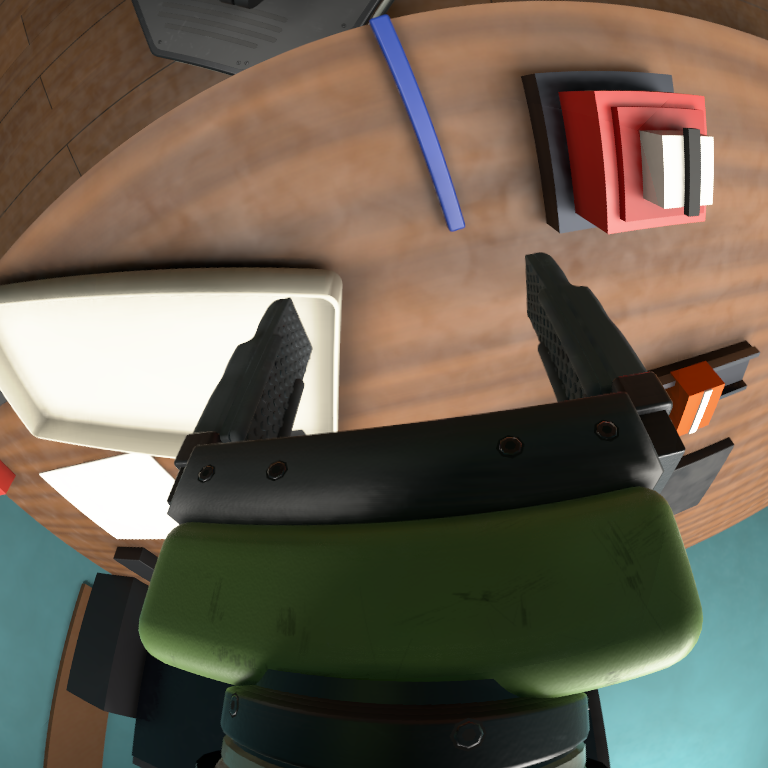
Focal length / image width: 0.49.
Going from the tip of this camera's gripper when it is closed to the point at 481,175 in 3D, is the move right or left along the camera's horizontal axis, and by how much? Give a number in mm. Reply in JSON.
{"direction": "right", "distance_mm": 49}

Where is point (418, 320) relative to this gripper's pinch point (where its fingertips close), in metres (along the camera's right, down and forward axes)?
(0.014, -0.013, 0.120)

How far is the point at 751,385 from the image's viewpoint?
0.325m

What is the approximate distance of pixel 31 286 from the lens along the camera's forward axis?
0.194 meters

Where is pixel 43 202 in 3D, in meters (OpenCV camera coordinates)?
(-1.098, -0.585, 0.749)

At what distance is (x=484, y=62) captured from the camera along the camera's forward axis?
0.504 feet

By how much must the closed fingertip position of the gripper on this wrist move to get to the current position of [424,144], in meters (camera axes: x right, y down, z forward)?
(0.012, -0.101, 0.031)

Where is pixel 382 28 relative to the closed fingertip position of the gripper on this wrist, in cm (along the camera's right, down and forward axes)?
(-1.2, -15.4, -1.5)

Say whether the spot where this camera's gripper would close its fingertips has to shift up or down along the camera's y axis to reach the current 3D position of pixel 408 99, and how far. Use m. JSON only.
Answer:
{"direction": "up", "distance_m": 0.121}

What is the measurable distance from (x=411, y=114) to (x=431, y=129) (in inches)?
0.56

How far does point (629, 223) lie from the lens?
158 millimetres

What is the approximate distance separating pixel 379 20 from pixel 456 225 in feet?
0.436

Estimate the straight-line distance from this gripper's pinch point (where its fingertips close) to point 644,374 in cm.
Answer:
9.7

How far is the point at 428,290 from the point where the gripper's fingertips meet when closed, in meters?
0.111

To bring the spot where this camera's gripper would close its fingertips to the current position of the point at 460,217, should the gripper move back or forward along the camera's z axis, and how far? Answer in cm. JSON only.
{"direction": "forward", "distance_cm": 6.0}

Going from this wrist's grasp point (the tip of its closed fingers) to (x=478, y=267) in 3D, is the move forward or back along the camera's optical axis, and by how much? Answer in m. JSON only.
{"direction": "forward", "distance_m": 0.093}

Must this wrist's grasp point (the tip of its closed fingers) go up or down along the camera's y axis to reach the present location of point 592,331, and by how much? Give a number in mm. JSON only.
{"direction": "down", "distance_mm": 19}

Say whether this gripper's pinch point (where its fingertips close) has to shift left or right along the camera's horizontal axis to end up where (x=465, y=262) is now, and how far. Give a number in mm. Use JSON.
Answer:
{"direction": "right", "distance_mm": 44}

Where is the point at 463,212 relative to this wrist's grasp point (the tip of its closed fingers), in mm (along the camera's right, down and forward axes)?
(40, -76, 68)
